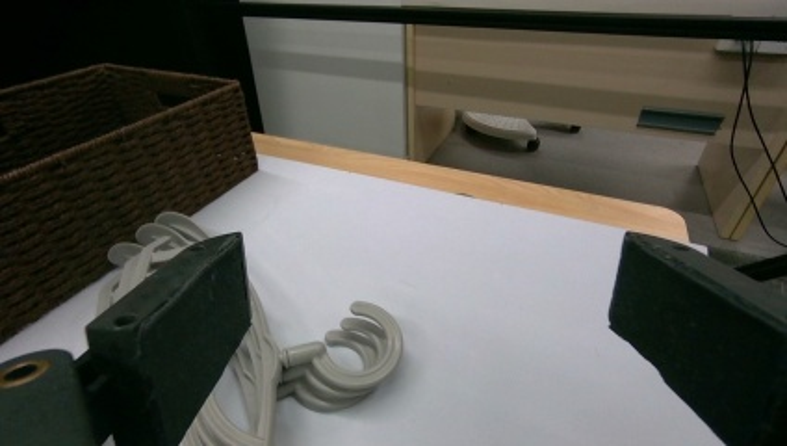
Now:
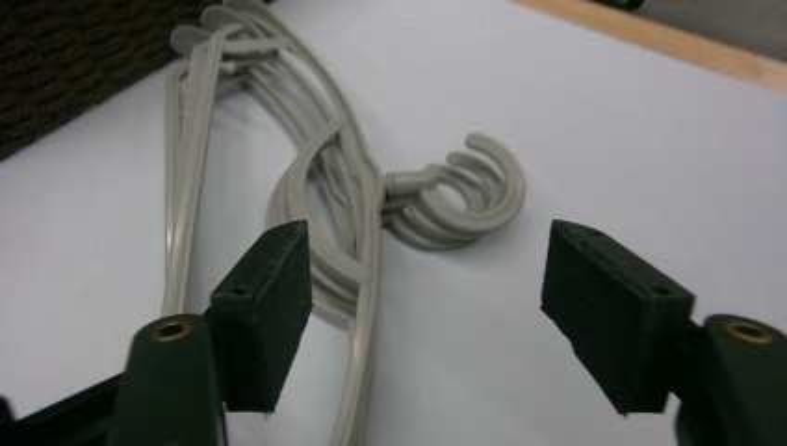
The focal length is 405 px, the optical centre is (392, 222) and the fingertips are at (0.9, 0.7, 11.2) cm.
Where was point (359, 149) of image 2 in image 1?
[261, 330]
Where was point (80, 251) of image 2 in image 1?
out of view
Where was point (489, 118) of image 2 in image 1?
[381, 281]
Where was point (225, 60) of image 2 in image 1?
[153, 268]
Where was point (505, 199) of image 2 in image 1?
[386, 354]
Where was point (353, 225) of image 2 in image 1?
[257, 400]
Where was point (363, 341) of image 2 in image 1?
out of view
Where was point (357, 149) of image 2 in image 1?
[260, 330]
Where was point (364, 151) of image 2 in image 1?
[264, 331]
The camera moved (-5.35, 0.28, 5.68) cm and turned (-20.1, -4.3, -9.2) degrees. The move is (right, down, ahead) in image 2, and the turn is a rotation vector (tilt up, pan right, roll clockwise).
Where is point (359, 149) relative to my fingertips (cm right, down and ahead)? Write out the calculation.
In image 1: (261, 330)
Lens distortion: small
Corrected for the turn = (261, 330) rotated by (20.1, 4.3, 9.2) degrees = (293, 166)
Parallax in x = 293 − 359 = -66 px
Pixels from centre = 293 − 392 = -99 px
Depth = (focal length × move right − pixels from centre × move ahead) ÷ parallax = (405 × (-5.35) − (-99) × 5.68) ÷ (-66) = (-2166.75 − (-562.32)) ÷ (-66) = -1604.43 ÷ (-66) = 24.3 cm
Right of the camera = (x − centre x) × depth ÷ focal length = (359 − 392) × 24.3 ÷ 405 = -2.0 cm
Down from the camera = (y − centre y) × depth ÷ focal length = (149 − 222) × 24.3 ÷ 405 = -4.4 cm
Offset = (right, down, depth) − fingertips = (-2.0, -4.4, 24.3) − (0.9, 0.7, 11.2) = (-2.9, -5.1, 13.1) cm
Between the fingers? no
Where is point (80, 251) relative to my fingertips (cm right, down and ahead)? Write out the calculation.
In image 1: out of view, so can't triangulate
Depth ≈ 23.0 cm
Right of the camera ≈ -17.9 cm
Down from the camera ≈ 1.7 cm
Offset = (right, down, depth) − fingertips = (-17.9, 1.7, 23.0) − (0.9, 0.7, 11.2) = (-18.8, 1.0, 11.8) cm
Between the fingers? no
